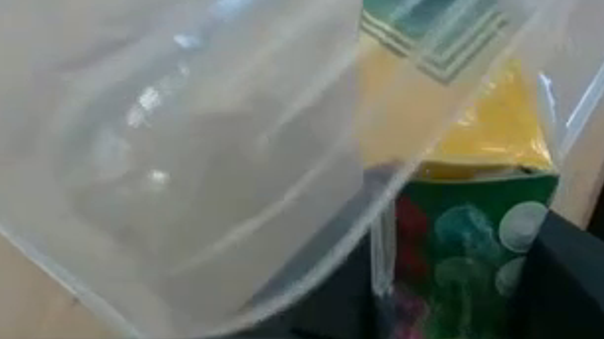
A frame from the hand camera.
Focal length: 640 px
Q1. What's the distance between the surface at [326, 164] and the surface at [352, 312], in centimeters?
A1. 14.7 cm.

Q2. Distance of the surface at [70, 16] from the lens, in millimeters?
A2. 196 mm.

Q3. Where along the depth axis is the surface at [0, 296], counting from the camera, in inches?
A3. 7.0 in.

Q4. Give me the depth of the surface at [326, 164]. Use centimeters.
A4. 21.3 cm.

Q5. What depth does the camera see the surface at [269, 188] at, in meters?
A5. 0.206 m.

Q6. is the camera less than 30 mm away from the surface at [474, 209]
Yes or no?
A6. No.

